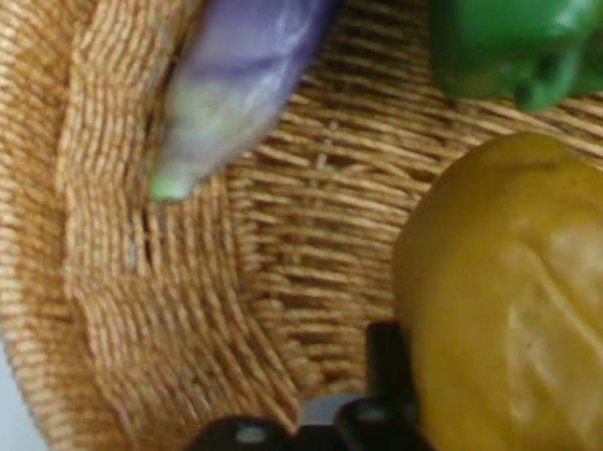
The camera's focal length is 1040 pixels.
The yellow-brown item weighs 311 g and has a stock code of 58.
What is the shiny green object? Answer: It looks like a green bell pepper.
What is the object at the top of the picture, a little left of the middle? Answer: It is a purple eggplant with a pale, greenish end.
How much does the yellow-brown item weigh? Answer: 311 g
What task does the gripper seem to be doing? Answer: Picking up or placing produce in a basket
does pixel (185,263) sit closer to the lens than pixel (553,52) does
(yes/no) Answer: no
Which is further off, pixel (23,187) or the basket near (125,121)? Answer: basket near (125,121)
